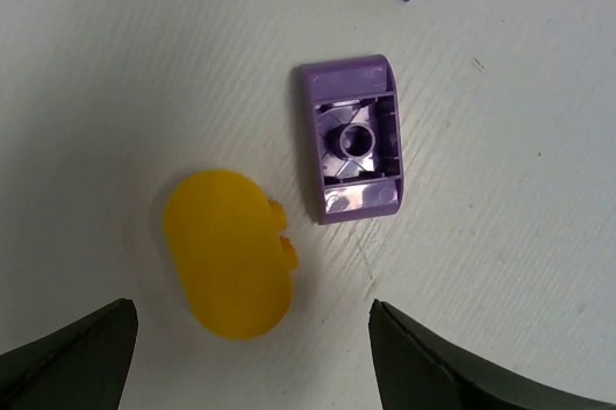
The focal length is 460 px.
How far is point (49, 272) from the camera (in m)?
0.190
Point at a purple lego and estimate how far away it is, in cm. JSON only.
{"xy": [352, 95], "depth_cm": 16.4}
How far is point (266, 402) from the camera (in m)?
0.209
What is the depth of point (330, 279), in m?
0.199
